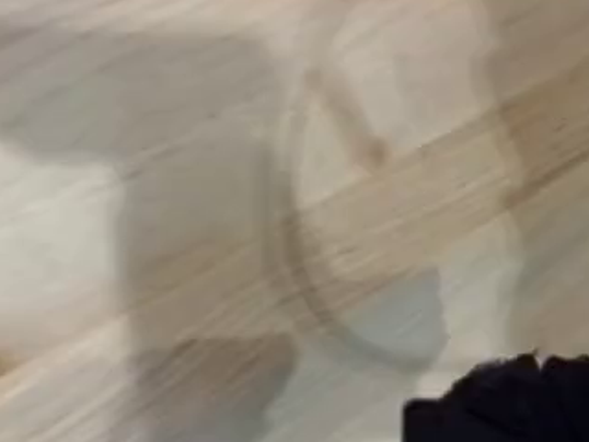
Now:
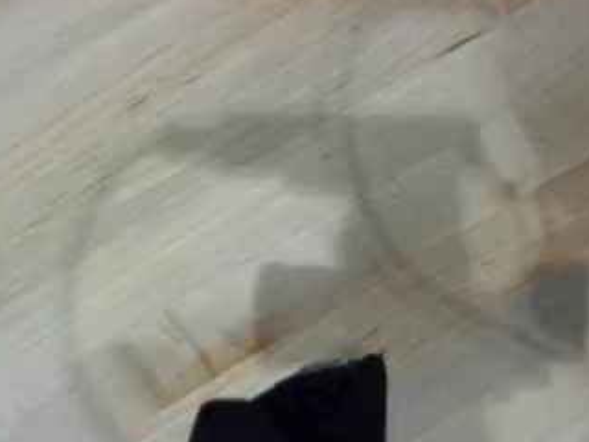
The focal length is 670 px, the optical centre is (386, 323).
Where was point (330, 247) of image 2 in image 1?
[114, 215]
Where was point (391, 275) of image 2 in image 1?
[211, 261]
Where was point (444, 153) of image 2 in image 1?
[294, 88]
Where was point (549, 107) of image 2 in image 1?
[433, 43]
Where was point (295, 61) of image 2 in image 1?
out of view
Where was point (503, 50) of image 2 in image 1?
out of view
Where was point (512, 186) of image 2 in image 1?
[382, 146]
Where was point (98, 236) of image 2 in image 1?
out of view
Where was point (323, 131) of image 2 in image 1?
[104, 26]
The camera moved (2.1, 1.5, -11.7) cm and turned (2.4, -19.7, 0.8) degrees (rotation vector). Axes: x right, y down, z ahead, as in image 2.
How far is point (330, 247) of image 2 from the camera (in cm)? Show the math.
Match in image 1: (114, 215)
Lens distortion: small
With the camera's turn undone = (114, 215) rotated by (-2.4, 19.7, -0.8) degrees = (358, 253)
Disparity in x = 358 - 330 = 28 px
Pixels from centre = 358 - 386 = -28 px
Depth = (focal length * move right - pixels from centre * move ahead) / disparity = (670 * 2.1 - (-28) * (-11.7)) / 28 = (1407 - 327.6) / 28 = 1079.4 / 28 = 38.6 cm
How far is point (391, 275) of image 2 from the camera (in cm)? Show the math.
Match in image 1: (211, 261)
Lens distortion: small
With the camera's turn undone = (211, 261) rotated by (-2.4, 19.7, -0.8) degrees = (445, 292)
Disparity in x = 445 - 391 = 54 px
Pixels from centre = 445 - 386 = 59 px
Depth = (focal length * move right - pixels from centre * move ahead) / disparity = (670 * 2.1 - 59 * (-11.7)) / 54 = (1407 - (-690.3)) / 54 = 2097.3 / 54 = 38.8 cm
